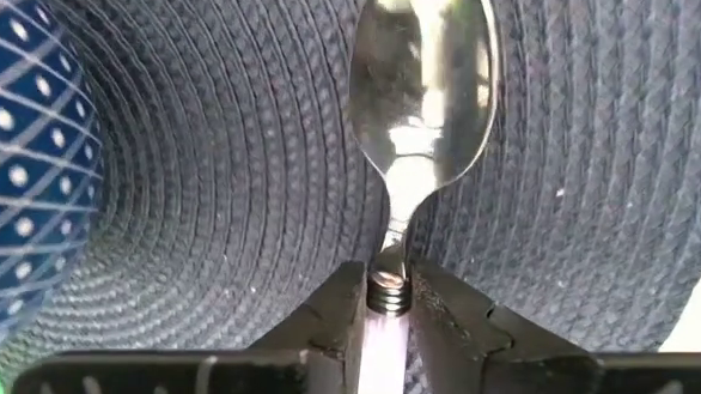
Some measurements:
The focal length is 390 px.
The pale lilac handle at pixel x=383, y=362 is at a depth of 10.0 cm.
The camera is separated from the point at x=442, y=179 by 9.0 cm.
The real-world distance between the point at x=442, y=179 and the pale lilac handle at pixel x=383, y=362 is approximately 5.0 cm.
